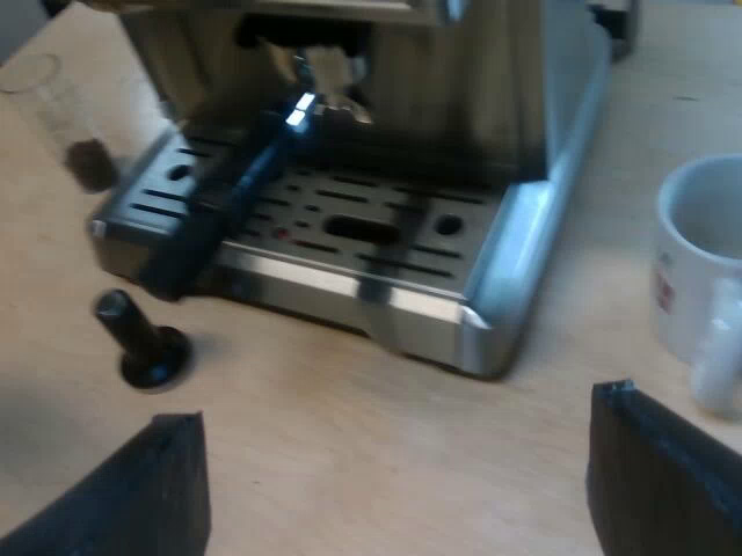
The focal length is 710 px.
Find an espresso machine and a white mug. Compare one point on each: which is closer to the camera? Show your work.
Espresso machine: at (364, 165), depth ≈ 51.1 cm
White mug: at (699, 203), depth ≈ 41.8 cm
Compare the depths: 41.8 < 51.1
Closer to the camera: white mug
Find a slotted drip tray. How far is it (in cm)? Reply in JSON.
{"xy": [351, 220], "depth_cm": 48.0}
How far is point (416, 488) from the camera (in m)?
0.41
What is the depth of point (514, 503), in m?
0.39
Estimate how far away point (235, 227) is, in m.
0.36
